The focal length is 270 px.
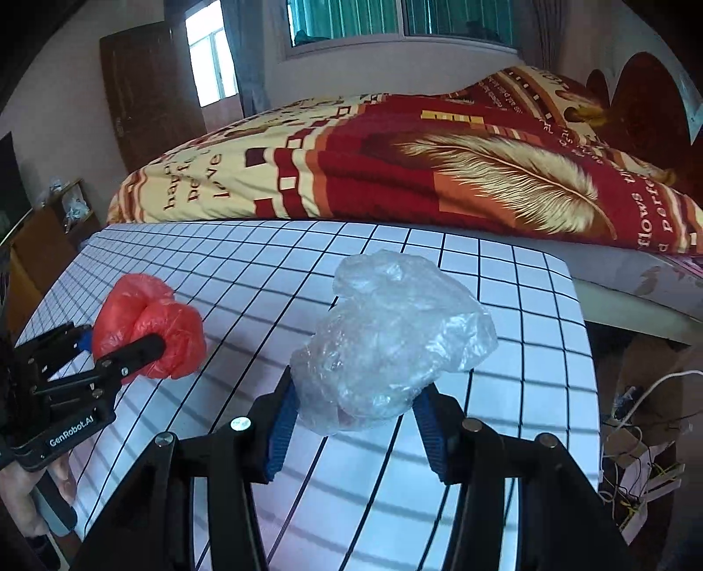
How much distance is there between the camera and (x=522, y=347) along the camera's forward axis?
200mm

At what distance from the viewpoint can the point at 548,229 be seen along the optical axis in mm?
284

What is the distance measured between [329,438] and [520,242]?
1.074ft

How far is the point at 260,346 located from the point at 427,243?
220mm

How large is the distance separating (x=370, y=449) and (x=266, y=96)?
2171 mm

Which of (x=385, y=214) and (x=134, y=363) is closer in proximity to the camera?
(x=134, y=363)

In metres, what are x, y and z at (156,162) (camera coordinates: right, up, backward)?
(-0.564, 0.400, -0.534)

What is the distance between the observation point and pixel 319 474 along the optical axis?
0.506 feet

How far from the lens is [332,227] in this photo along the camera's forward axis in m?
0.359

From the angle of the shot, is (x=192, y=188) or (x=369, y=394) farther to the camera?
(x=192, y=188)

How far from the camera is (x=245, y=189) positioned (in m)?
0.406

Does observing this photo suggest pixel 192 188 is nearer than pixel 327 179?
No

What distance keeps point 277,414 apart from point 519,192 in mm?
362

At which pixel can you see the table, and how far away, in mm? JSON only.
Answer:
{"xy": [505, 299], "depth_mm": 239}

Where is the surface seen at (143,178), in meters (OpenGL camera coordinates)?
(-0.592, 0.348, -0.518)

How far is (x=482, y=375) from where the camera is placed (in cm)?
19.0

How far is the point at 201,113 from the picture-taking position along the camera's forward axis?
6.038 feet

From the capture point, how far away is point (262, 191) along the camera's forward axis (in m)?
0.398
